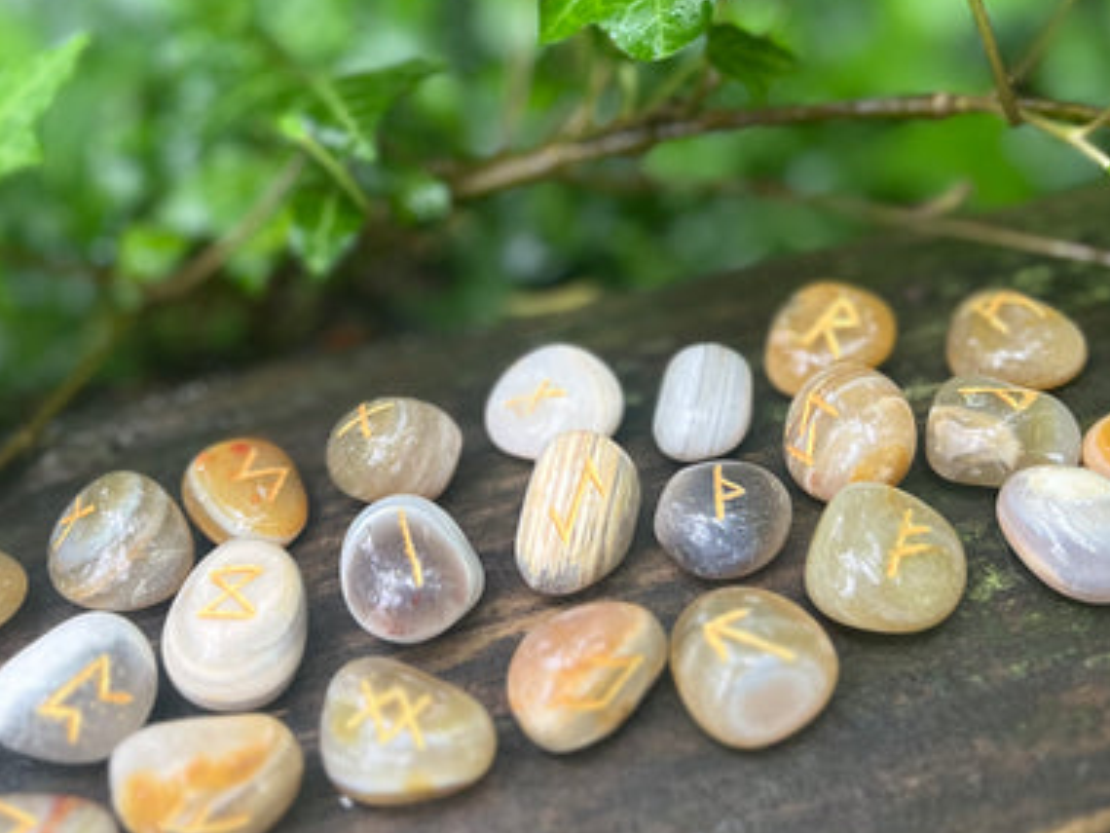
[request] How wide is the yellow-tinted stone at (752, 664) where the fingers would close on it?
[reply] 1.9 cm
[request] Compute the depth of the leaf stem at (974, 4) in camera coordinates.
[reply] 22.7 cm
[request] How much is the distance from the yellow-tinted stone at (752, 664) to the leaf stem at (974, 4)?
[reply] 8.9 cm
